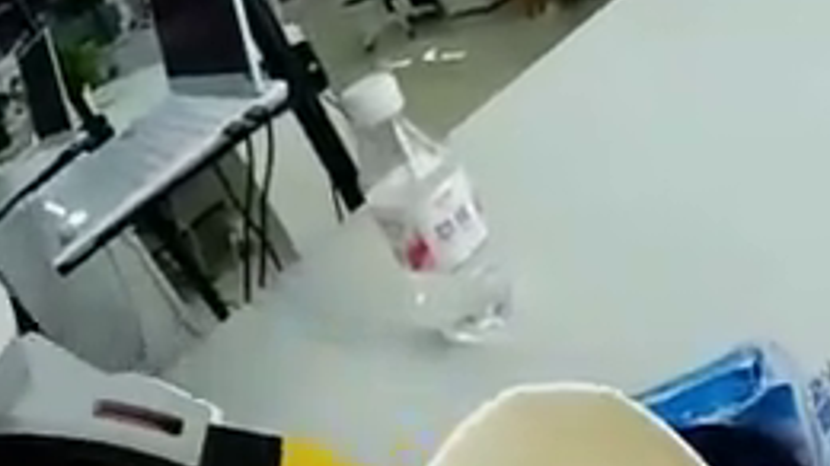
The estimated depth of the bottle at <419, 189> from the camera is 0.371m.
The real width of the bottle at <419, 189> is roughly 0.057m.
